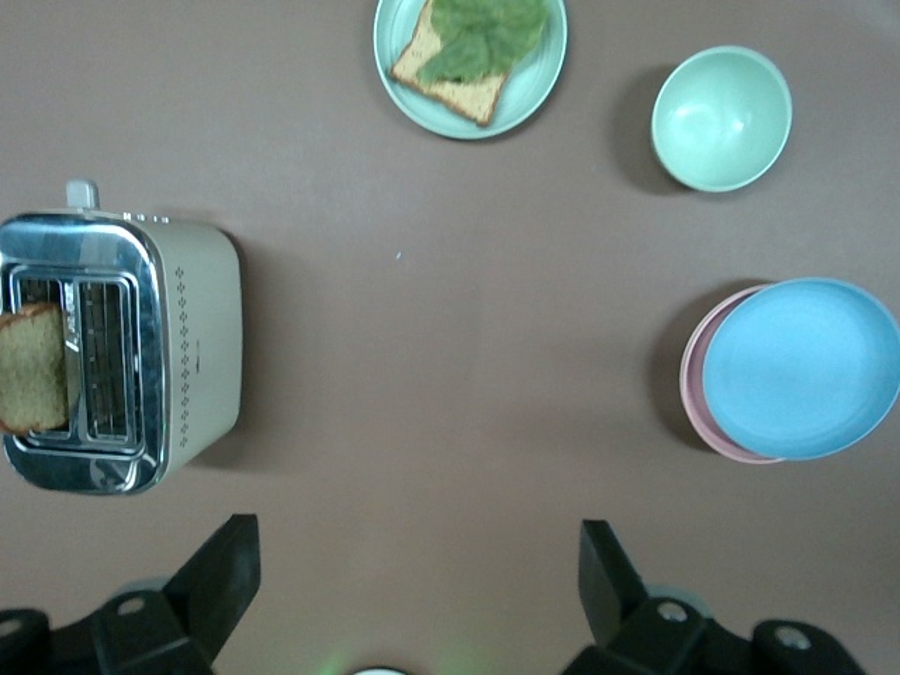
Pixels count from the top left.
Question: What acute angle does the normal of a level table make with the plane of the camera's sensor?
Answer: 81 degrees

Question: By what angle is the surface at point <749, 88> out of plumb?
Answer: 52 degrees

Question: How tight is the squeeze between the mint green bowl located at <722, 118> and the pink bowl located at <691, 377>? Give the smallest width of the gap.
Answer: 0.11 meters

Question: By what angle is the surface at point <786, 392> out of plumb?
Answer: 87 degrees

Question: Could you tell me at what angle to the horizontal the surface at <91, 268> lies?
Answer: 4 degrees

